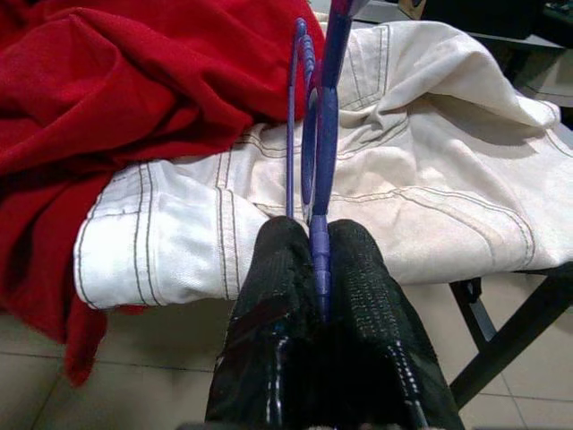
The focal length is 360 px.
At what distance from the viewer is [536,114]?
0.337 meters

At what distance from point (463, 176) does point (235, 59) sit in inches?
7.62

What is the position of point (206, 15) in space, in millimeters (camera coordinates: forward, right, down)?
(239, -52, -127)

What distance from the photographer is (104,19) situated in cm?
21.0

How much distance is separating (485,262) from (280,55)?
0.623 feet

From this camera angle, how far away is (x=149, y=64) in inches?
8.04

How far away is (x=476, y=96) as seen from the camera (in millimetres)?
312

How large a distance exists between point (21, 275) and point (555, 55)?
43.38 inches

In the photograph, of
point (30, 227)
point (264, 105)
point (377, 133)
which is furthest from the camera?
point (377, 133)

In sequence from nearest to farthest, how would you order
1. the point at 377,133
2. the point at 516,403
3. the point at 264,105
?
the point at 264,105
the point at 377,133
the point at 516,403

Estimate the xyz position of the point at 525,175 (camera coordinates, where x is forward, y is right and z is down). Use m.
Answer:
(0.322, 0.215, -0.029)

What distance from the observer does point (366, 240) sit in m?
0.081

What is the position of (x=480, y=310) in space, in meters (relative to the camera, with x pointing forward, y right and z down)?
(0.513, 0.279, 0.148)

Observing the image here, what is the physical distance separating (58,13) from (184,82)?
0.087 m

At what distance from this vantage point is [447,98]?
33.6 centimetres

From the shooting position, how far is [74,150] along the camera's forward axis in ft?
0.663

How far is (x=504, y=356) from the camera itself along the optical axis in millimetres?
442

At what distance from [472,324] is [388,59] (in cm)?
39.1

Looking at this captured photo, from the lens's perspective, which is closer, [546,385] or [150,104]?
[150,104]

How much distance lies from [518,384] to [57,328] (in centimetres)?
104.8

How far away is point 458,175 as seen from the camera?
0.937 feet

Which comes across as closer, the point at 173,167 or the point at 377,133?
the point at 173,167

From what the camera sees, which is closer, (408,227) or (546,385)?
(408,227)
